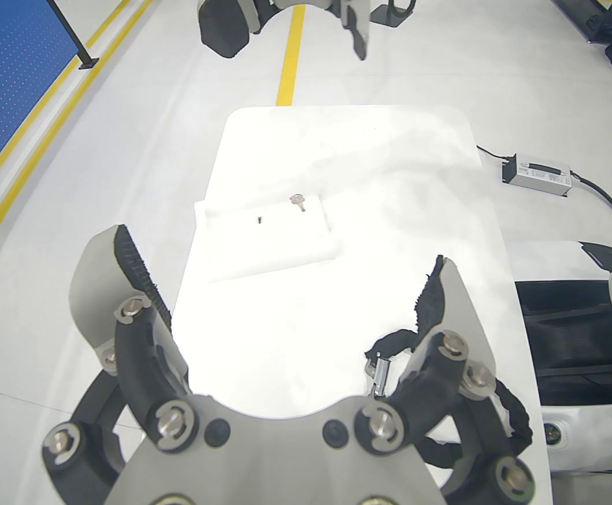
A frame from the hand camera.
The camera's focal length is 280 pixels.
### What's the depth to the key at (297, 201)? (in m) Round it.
0.57 m, roughly.

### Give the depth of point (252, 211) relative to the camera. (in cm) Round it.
Depth: 56 cm.

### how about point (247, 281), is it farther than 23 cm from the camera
Yes.

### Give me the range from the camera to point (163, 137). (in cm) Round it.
Its depth is about 159 cm.

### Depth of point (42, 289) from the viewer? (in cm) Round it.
Roughly 117 cm.

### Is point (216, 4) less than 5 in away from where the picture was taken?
No.

